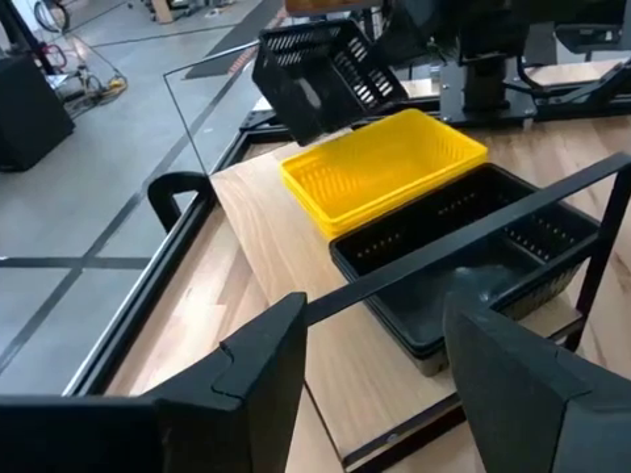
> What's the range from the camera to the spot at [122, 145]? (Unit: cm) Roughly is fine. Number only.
291
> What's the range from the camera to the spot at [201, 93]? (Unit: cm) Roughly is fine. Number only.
327
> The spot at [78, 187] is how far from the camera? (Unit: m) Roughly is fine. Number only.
2.60
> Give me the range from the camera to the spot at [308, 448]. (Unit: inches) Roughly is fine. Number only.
12
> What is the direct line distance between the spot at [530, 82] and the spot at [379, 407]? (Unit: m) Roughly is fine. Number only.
0.50
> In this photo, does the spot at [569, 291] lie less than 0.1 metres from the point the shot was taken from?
no
